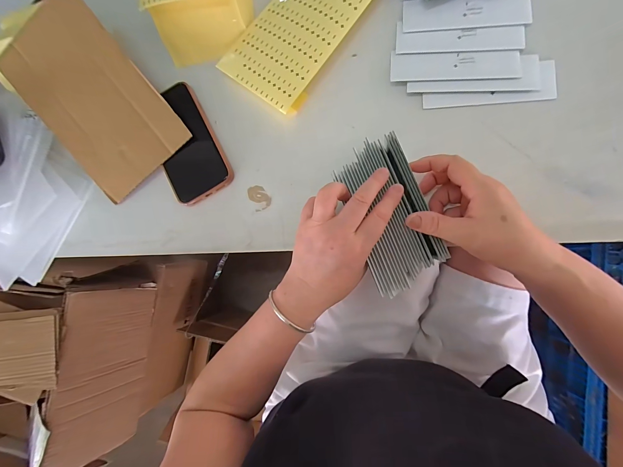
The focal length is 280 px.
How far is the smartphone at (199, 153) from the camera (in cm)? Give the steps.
Edge pixels: (161, 93), (212, 194)
True size across the line of sight ≈ 14.4 cm
Apparent size = sqrt((212 - 161)^2 + (194 - 93)^2) = 113 px
Depth = focal length * true size / apparent size = 280 * 14.4 / 113 = 35.7 cm
